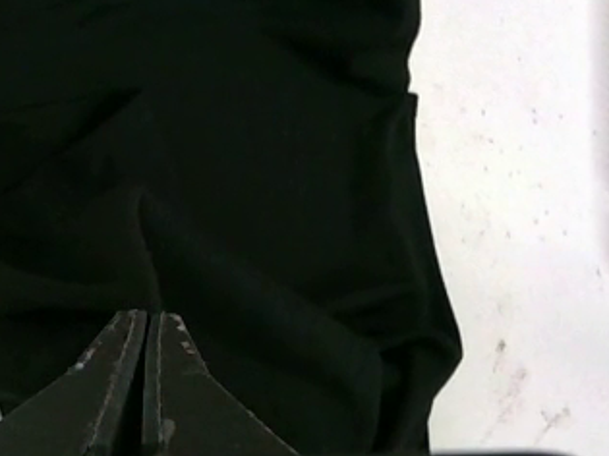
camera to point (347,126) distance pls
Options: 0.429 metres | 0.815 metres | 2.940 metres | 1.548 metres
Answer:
0.429 metres
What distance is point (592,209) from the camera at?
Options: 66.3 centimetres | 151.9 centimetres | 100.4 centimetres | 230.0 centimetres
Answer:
66.3 centimetres
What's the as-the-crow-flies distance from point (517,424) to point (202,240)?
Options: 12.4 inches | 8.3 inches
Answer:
12.4 inches
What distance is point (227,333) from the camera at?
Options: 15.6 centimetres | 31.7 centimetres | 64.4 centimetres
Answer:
31.7 centimetres
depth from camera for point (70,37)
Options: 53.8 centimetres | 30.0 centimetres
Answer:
30.0 centimetres
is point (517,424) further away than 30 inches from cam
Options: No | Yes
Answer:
No
